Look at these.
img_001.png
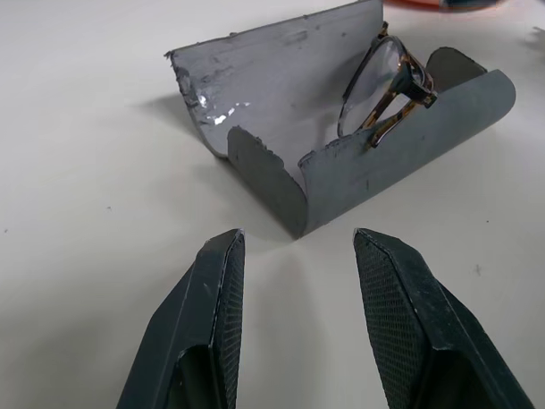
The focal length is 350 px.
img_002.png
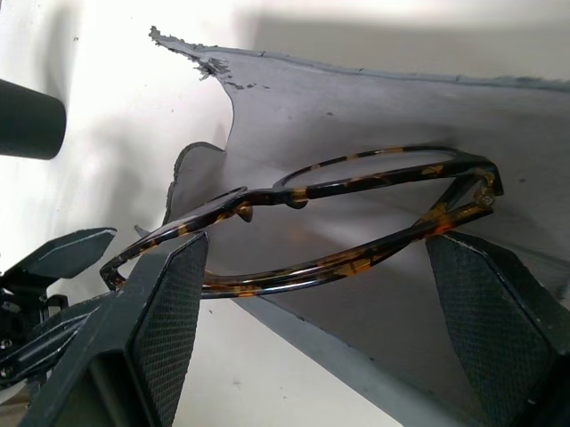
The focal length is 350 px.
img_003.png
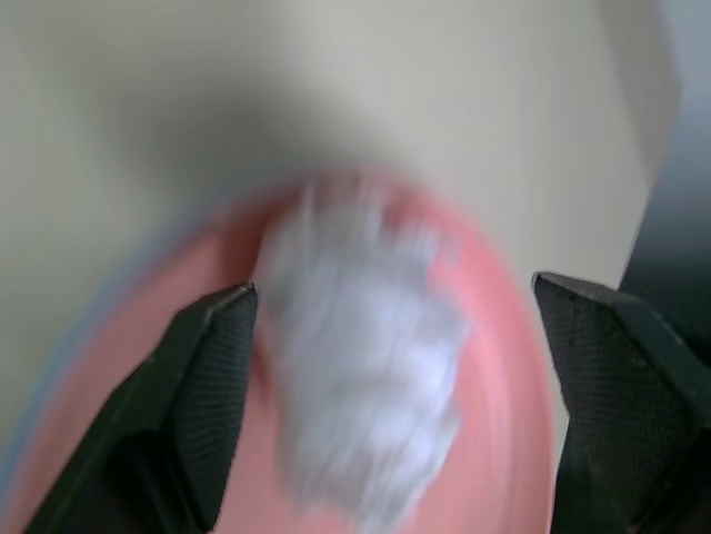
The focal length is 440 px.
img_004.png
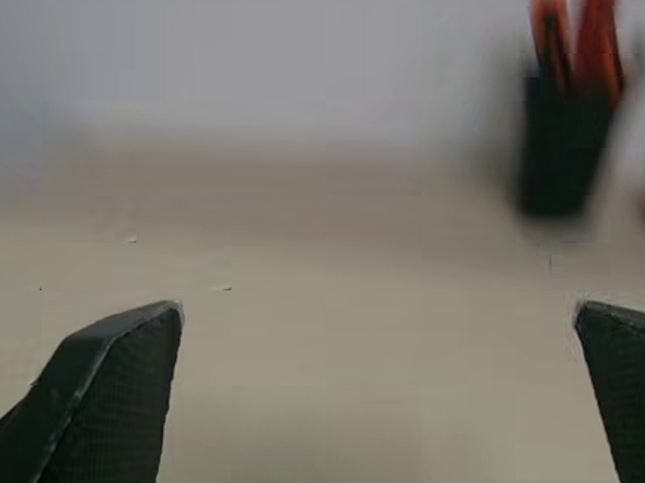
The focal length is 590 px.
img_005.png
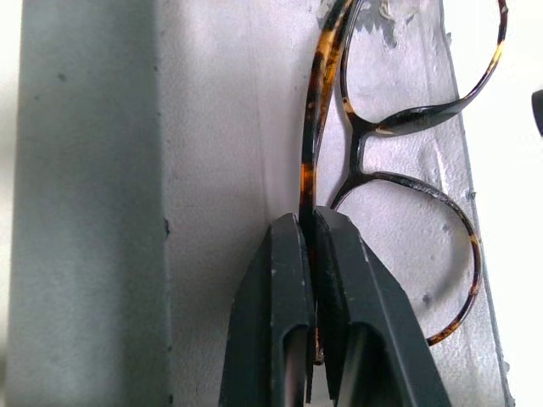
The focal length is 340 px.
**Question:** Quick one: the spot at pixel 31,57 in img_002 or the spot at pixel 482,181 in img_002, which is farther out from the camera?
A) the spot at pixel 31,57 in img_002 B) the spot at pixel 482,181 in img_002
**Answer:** A

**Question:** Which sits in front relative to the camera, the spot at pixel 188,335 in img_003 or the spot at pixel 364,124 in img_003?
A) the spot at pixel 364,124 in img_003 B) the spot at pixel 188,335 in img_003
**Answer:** B

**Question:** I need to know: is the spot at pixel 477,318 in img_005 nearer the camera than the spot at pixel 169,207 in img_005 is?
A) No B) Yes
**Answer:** A

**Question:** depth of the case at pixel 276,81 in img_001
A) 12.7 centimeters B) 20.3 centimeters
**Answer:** B

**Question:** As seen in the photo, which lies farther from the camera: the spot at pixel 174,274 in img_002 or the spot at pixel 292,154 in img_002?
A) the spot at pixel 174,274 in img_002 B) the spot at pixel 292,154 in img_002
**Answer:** B

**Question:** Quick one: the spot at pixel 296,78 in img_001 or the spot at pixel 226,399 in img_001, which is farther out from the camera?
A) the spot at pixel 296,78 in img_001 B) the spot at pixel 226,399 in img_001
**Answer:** A

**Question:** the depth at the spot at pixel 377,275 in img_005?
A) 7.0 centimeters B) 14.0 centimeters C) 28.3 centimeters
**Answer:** A

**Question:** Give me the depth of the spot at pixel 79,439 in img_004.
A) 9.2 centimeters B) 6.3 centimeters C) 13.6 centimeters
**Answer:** B

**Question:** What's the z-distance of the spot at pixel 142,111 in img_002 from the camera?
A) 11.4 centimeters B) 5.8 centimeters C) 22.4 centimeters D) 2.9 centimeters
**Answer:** C

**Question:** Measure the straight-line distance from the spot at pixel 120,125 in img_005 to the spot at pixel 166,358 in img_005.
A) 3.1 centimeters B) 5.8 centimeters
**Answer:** B

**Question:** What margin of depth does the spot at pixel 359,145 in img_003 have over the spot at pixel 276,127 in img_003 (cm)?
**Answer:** 2.3 centimeters

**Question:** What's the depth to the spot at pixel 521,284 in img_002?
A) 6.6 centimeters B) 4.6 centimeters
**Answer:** A

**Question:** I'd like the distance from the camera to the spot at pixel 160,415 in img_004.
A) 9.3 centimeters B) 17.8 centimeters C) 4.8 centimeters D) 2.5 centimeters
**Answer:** A

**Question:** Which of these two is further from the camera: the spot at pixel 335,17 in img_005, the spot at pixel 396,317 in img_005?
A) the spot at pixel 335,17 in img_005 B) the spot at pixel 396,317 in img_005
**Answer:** A

